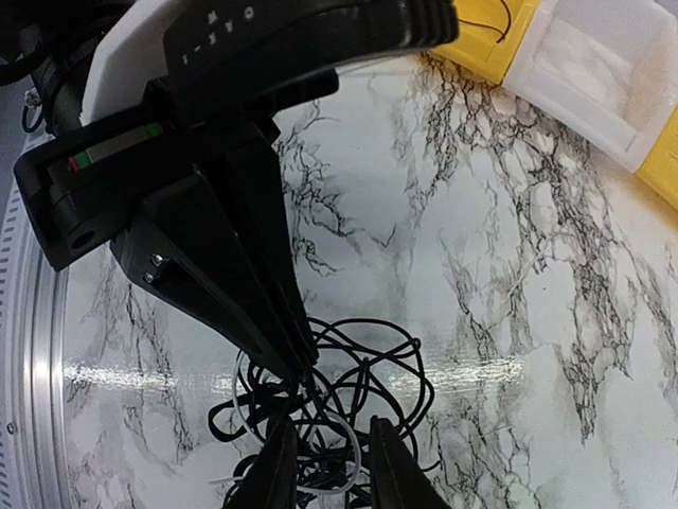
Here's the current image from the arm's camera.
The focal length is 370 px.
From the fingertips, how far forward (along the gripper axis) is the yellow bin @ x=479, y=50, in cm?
The yellow bin @ x=479, y=50 is 20.2 cm ahead.
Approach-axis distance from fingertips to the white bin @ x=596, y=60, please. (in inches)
Roughly 9.8 in.
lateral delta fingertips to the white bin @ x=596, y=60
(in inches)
10.2 in to the right, more or less.
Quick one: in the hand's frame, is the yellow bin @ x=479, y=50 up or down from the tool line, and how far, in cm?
Move 12.1 cm up.
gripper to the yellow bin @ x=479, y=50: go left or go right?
I'd say right.
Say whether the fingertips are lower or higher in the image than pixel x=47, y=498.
The fingertips are higher in the image.
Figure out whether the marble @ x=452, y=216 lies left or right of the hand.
Confirmed: right.
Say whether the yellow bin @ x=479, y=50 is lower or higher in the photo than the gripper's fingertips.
In the photo, the yellow bin @ x=479, y=50 appears higher than the gripper's fingertips.
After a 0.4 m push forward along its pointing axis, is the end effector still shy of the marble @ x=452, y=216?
no
